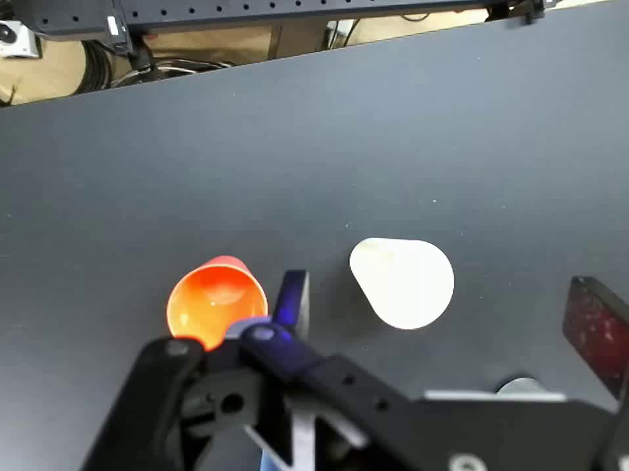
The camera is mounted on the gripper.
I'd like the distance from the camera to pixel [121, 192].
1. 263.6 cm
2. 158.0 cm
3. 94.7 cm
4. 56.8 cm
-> 4
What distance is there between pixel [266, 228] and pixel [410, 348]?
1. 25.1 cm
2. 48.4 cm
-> 1
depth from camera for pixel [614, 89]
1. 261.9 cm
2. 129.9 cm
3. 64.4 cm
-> 3
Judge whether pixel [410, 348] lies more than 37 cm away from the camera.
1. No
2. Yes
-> 2
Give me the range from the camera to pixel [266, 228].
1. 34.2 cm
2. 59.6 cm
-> 2
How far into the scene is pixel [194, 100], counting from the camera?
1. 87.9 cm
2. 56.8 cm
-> 2
